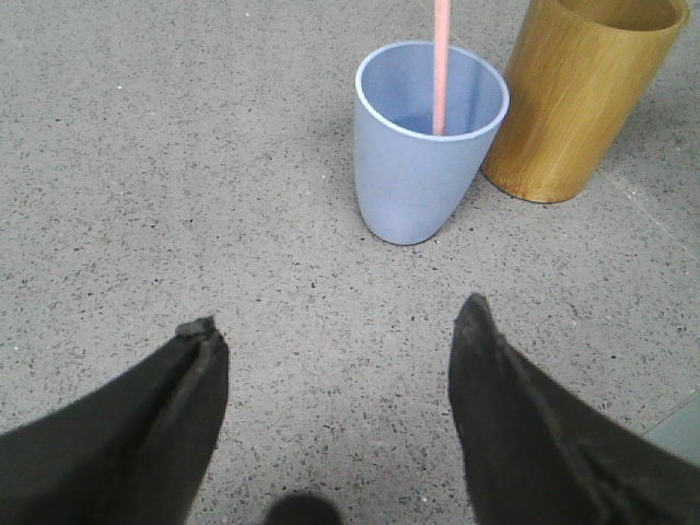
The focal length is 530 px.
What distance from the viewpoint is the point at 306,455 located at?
264 millimetres

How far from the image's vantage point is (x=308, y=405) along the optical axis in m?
0.28

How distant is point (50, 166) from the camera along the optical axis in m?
0.36

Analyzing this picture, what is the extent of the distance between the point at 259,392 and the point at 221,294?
0.06 meters

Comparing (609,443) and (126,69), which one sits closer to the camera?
(609,443)

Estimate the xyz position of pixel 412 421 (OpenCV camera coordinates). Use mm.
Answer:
(32, 94, 277)

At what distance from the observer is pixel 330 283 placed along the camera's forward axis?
32.3 cm

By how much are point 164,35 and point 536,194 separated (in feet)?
1.09

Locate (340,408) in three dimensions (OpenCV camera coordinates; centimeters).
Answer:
(-0.5, 8.8, 27.9)

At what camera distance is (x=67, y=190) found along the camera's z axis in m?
0.35

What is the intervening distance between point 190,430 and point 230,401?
0.20m

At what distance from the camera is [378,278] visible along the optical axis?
328 millimetres

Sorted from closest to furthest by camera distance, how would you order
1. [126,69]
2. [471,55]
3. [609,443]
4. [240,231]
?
[609,443] → [471,55] → [240,231] → [126,69]

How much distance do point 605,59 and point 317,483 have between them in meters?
0.26

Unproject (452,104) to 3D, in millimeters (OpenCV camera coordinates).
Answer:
(59, -78, 314)

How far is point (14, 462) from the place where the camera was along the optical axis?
0.203ft

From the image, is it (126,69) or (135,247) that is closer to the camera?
(135,247)

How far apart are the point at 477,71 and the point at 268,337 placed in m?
0.18

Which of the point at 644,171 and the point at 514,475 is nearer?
the point at 514,475

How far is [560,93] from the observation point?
1.008ft

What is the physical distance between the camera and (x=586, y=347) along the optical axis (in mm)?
310

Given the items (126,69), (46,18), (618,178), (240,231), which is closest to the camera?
(240,231)

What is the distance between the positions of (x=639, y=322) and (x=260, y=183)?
25.4 cm
